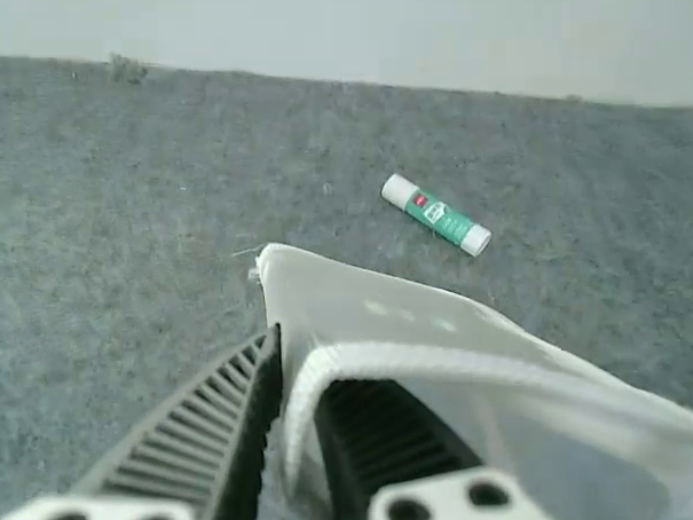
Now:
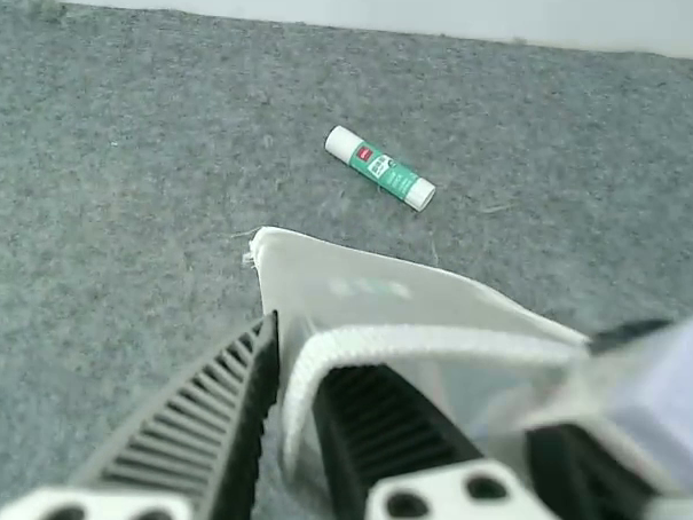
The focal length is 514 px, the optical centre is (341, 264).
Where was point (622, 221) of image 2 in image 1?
[687, 273]
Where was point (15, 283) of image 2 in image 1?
[88, 315]
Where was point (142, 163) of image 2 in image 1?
[208, 208]
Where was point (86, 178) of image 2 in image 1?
[157, 221]
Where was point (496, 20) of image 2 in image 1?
[549, 78]
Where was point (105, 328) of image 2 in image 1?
[167, 358]
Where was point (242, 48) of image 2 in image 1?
[304, 105]
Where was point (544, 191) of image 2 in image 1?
[603, 241]
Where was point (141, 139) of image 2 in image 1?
[208, 186]
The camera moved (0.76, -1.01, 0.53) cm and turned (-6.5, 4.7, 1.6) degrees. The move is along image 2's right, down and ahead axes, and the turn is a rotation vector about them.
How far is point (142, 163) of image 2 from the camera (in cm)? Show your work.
In image 1: (208, 208)
Lens distortion: small
With the camera's turn undone = (208, 208) rotated by (6.5, -4.7, -1.6) degrees = (156, 150)
Disparity in x = 156 - 142 = 14 px
Pixels from centre = 156 - 341 = -185 px
Depth = (focal length × move right - pixels from centre × move ahead) / disparity = (514 × 0.76 - (-185) × 0.53) / 14 = (390.64 - (-98.05)) / 14 = 488.69 / 14 = 34.9 cm
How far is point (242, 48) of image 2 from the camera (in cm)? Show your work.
In image 1: (304, 105)
Lens distortion: small
With the camera's turn undone = (304, 105) rotated by (6.5, -4.7, -1.6) degrees = (253, 38)
Disparity in x = 253 - 242 = 11 px
Pixels from centre = 253 - 341 = -88 px
Depth = (focal length × move right - pixels from centre × move ahead) / disparity = (514 × 0.76 - (-88) × 0.53) / 11 = (390.64 - (-46.64)) / 11 = 437.28 / 11 = 39.8 cm
